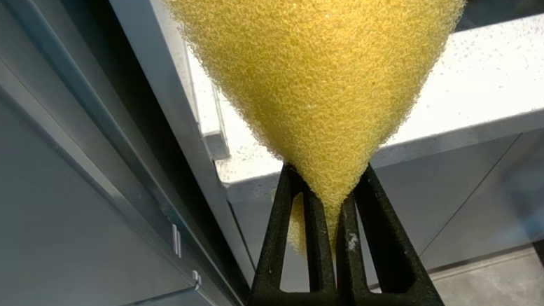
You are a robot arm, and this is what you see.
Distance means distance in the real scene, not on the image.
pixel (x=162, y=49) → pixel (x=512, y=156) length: 396 millimeters
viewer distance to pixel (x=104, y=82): 232 millimeters
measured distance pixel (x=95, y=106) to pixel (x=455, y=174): 387 millimeters
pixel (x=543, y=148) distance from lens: 473 millimeters
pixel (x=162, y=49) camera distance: 232 millimeters
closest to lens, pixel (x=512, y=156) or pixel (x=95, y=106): pixel (x=95, y=106)
